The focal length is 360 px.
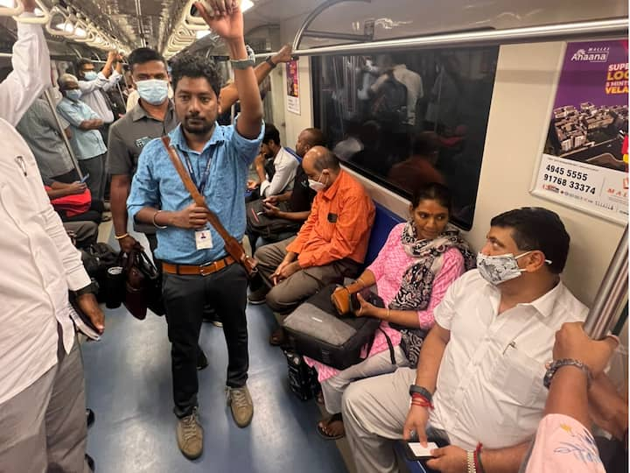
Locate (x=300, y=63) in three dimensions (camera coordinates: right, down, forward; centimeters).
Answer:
(-17, -205, 427)

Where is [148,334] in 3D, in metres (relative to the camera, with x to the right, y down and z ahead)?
(-1.45, 0.85, 3.12)

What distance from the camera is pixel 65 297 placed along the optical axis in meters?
1.47

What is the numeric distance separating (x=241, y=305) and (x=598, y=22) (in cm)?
191

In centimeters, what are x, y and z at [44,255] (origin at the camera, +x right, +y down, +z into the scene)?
(-103, 7, 136)

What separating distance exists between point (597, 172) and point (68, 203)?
4121mm

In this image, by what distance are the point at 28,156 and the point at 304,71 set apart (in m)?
3.40

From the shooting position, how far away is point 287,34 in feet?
16.1

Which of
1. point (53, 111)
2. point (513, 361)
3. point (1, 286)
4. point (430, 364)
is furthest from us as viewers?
point (53, 111)

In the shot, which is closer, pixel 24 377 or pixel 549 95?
pixel 24 377

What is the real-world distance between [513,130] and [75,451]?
2483 mm

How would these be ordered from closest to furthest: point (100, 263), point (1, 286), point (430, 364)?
point (1, 286) → point (430, 364) → point (100, 263)

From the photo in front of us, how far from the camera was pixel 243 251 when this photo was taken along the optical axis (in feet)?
6.57

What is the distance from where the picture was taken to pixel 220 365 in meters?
2.79

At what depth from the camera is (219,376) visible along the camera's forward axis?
2689 mm

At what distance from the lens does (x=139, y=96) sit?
2580 millimetres

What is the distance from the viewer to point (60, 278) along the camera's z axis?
56.9 inches

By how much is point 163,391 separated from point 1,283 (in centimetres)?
171

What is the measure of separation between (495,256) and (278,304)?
67.3 inches

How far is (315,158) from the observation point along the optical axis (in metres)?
2.94

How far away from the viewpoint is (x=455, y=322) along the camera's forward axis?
1.67 metres

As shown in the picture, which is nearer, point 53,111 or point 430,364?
point 430,364

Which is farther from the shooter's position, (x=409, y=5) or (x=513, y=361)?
(x=409, y=5)
